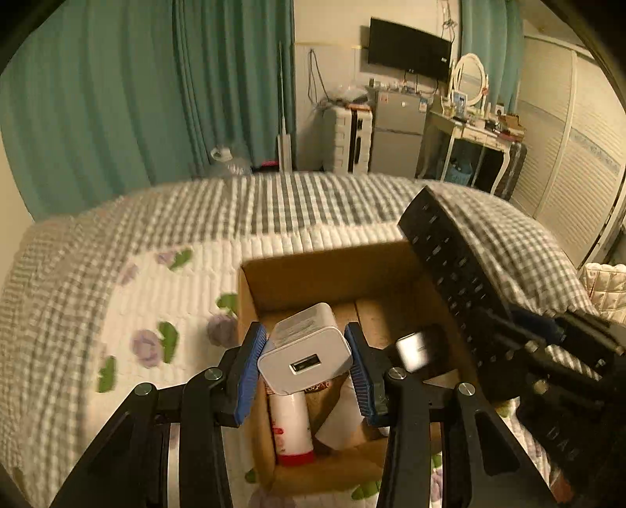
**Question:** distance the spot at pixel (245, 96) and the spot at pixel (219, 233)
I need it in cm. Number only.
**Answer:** 179.4

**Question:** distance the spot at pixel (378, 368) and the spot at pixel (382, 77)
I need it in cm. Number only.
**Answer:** 210.2

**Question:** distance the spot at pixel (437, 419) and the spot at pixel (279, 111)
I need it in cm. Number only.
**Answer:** 210.1

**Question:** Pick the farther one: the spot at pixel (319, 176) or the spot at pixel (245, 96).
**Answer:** spot at pixel (245, 96)

